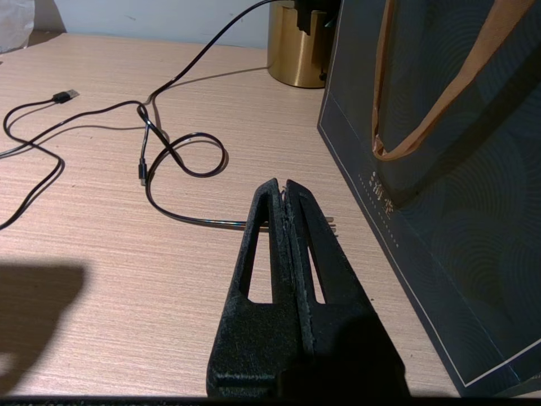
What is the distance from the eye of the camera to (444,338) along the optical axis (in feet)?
0.879

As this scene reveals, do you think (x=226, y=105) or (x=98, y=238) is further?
(x=226, y=105)

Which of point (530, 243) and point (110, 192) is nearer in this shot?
point (530, 243)

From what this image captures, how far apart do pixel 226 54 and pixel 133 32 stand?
6.35 inches

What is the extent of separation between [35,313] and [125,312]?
0.068 m

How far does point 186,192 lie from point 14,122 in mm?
244

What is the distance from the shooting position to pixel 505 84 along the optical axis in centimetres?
19.0

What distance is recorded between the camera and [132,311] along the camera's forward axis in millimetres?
273

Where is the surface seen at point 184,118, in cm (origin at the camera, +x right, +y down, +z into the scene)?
(-10.7, -10.4, 44.5)

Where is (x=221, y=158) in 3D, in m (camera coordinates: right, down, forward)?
(-0.055, -0.048, 0.400)

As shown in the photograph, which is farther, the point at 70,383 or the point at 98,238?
the point at 98,238

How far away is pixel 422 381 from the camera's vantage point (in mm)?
263

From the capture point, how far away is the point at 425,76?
0.792ft

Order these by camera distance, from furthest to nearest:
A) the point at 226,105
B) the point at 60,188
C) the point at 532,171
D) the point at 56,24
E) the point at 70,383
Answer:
the point at 56,24
the point at 226,105
the point at 60,188
the point at 70,383
the point at 532,171

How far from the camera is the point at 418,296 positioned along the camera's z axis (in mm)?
293

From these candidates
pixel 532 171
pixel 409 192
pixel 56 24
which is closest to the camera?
pixel 532 171

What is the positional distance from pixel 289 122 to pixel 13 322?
1.136 feet

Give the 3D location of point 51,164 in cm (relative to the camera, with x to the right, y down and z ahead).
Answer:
(-23.6, -4.1, 37.5)

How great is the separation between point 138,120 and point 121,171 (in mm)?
90

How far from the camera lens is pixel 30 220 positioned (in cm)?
32.4

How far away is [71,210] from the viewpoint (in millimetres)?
336

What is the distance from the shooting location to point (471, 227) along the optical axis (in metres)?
0.229

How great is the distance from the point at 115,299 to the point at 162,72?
35.3 cm
